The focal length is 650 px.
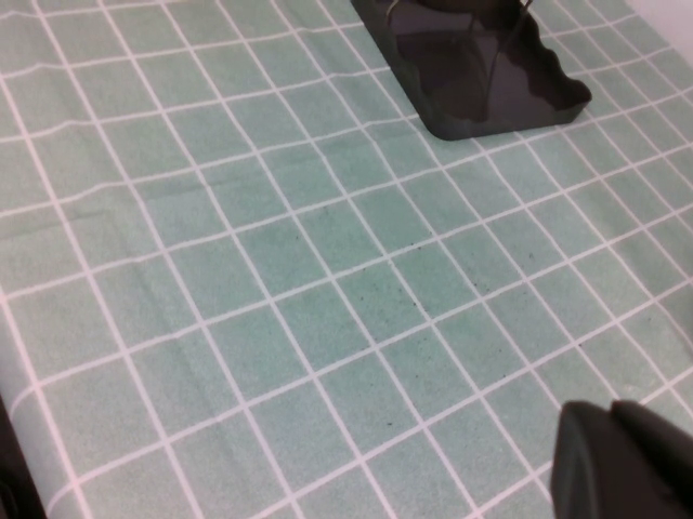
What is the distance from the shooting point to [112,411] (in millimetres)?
306

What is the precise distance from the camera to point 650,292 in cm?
44.3

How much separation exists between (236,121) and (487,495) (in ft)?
0.880

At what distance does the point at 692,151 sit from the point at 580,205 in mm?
146

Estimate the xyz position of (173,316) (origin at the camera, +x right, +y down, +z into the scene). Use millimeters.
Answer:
(-88, 22, 339)

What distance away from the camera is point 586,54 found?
1.890 feet

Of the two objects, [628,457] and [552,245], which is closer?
[628,457]

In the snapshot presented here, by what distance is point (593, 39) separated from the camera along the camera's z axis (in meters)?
0.593

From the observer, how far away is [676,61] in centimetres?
61.2

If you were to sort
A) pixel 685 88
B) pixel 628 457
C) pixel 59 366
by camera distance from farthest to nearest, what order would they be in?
pixel 685 88, pixel 59 366, pixel 628 457

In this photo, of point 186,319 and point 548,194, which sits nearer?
point 186,319

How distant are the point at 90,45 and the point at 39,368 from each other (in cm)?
22.2

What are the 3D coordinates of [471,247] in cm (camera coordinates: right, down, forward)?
(8.1, -1.7, 42.0)

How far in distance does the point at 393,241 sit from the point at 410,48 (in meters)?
0.193

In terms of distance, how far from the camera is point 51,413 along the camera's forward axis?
11.76 inches

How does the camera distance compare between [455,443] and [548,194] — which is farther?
[548,194]

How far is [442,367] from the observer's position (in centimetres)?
36.7

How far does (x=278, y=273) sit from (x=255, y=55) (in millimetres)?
177

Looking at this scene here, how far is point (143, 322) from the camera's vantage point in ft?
1.093

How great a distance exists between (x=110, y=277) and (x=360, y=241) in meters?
0.144

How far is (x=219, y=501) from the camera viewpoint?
29.8 centimetres

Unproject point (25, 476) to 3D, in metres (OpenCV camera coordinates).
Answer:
(-0.137, 0.087, 0.285)

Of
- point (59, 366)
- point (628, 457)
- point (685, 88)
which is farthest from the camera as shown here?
point (685, 88)
